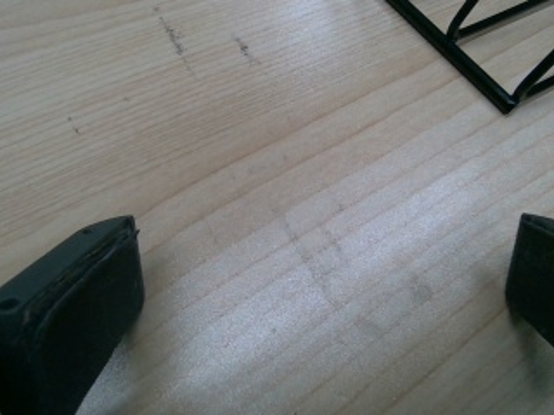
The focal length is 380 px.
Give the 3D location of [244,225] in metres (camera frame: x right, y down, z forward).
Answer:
(-0.009, 0.005, 0.105)

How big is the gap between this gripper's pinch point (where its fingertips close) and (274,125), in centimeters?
3.6

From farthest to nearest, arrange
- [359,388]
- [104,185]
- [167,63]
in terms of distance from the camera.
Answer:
1. [167,63]
2. [104,185]
3. [359,388]

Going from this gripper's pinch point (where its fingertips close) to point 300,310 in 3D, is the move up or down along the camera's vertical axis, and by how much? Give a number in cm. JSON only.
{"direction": "down", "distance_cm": 2.0}

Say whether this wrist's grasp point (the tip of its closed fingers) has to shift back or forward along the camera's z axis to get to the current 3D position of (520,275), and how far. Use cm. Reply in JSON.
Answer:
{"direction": "back", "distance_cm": 3.3}

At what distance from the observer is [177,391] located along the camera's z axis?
8.7 centimetres

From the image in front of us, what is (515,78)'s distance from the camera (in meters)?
0.127

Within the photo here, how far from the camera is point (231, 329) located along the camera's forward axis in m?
0.093

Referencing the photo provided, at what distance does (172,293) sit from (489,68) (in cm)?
12.8

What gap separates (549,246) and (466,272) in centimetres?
2.9

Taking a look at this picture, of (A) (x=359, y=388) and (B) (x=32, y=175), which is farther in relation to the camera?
(B) (x=32, y=175)

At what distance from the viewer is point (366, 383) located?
0.285ft

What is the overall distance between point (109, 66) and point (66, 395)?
0.110 meters

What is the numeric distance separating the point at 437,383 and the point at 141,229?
8.5 cm

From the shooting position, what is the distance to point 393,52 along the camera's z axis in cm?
13.3

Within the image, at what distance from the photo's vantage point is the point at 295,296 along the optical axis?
9.6 centimetres

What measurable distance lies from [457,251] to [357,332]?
0.036 m

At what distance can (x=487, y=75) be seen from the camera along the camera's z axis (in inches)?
4.89

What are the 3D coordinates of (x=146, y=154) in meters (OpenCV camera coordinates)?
(-0.040, -0.016, 0.116)

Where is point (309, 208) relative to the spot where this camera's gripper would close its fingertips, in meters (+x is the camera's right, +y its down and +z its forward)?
(-0.003, -0.006, -0.005)

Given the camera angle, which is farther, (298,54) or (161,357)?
(298,54)

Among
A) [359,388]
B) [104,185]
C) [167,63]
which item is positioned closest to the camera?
[359,388]

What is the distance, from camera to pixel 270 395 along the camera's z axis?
0.086 metres

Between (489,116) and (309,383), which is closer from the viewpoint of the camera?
(309,383)

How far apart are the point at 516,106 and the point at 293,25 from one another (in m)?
0.083

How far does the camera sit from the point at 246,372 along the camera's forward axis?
0.089 m

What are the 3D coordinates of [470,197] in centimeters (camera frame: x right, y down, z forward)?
(5.6, -0.3, 10.7)
